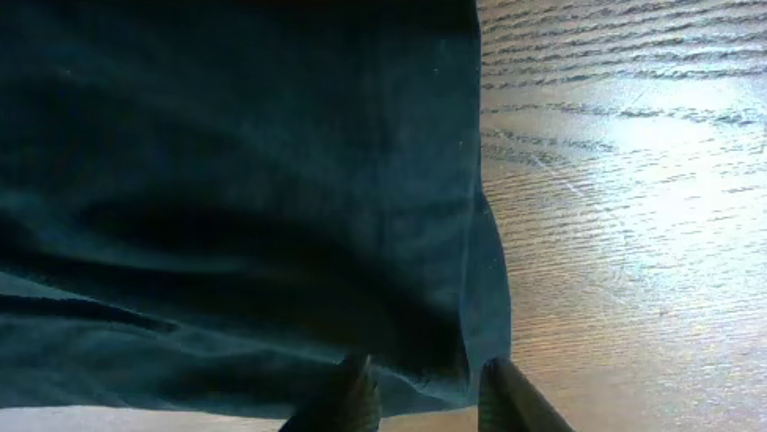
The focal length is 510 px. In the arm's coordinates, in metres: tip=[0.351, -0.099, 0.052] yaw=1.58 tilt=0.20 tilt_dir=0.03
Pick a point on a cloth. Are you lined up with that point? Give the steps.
Cloth: pixel (214, 225)
Where the gripper would land: (427, 201)
Error right in the picture: about -0.062 m
Error up in the picture: about -0.009 m
Picture right, in the arm's axes = (cos(yaw), sin(yaw)) = (cos(1.58), sin(1.58)) = (-0.009, 1.000)
Picture up, in the arm's axes = (-sin(yaw), cos(yaw)) = (-1.000, -0.009)
Move = error right * picture right + error up * picture up = -0.062 * (-0.009, 1.000) + (-0.009) * (-1.000, -0.009) = (0.010, -0.062) m
New position = tip + move = (0.351, -0.099) + (0.010, -0.062) = (0.361, -0.161) m
Length of the move = sqrt(0.010^2 + (-0.062)^2) = 0.063 m
Lined up (within 0.02 m)? 0.063 >= 0.02, so no
